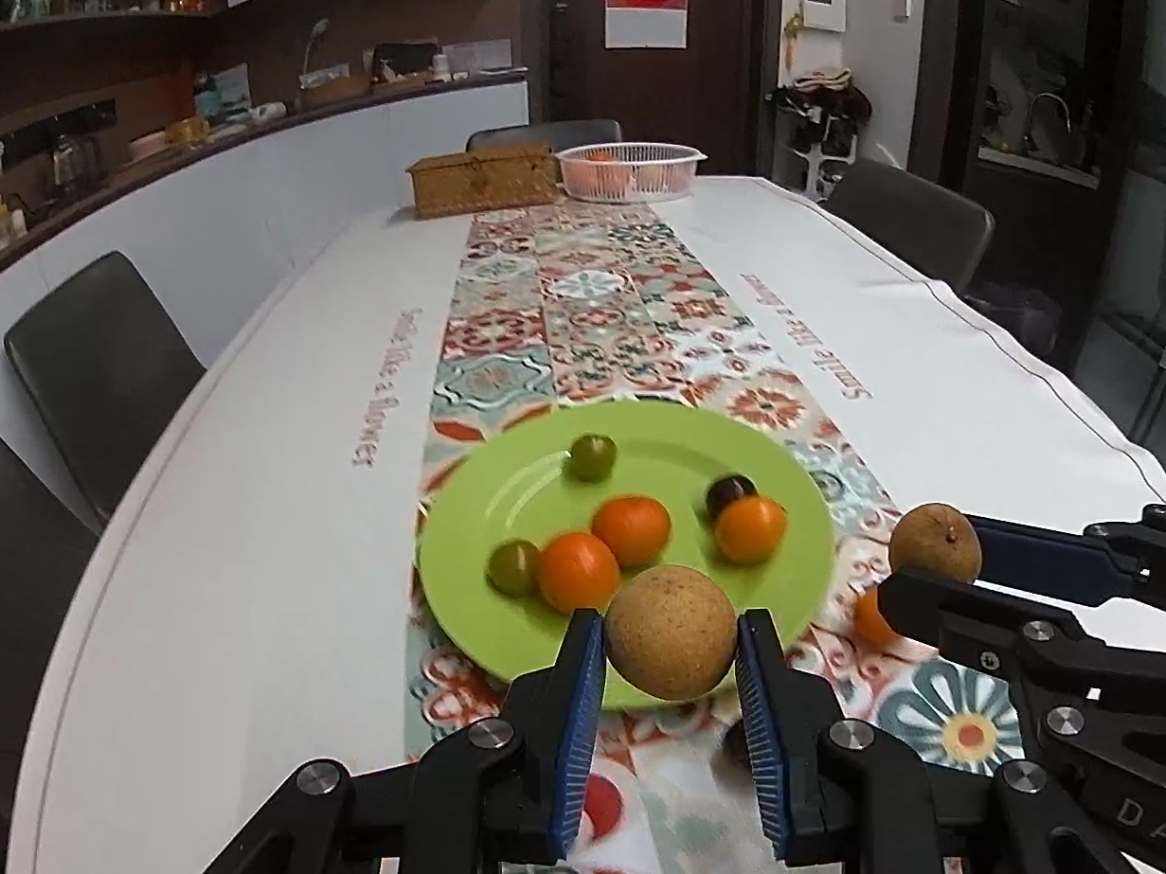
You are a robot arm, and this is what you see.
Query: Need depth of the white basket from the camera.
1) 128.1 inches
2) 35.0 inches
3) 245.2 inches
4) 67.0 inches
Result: 2
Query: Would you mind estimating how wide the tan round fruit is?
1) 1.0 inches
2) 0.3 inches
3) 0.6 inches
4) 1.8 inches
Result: 1
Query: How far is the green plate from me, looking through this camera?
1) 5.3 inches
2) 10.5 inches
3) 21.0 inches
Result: 2
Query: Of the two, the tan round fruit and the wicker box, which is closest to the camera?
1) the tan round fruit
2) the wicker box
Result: 1
